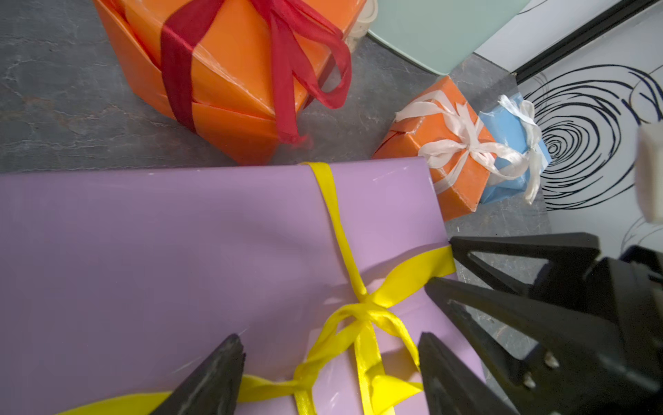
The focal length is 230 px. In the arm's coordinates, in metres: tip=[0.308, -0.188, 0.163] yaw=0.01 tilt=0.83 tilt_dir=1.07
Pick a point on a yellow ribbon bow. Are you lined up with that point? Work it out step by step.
Yellow ribbon bow: pixel (361, 312)
Going straight down, the gripper lands at: (308, 329)
Gap right in the image ≈ 0.026 m
Gap up in the image ≈ 0.006 m
Image right, in the arm's axes = (cos(yaw), sin(yaw)) = (cos(0.01), sin(0.01)) = (1.000, 0.010)
Image up, in the arm's axes = (-sin(yaw), cos(yaw)) = (-0.010, 1.000)
Move = gap right × image right + gap up × image up = 0.026 × (1.000, 0.010) + 0.006 × (-0.010, 1.000) = (0.026, 0.006) m
New position = tip + move = (0.308, -0.188) + (0.026, 0.006) = (0.334, -0.182) m
Distance to move = √(0.026² + 0.006²) = 0.027 m
Lined up (within 0.02 m)? 0.027 ≥ 0.02, so no
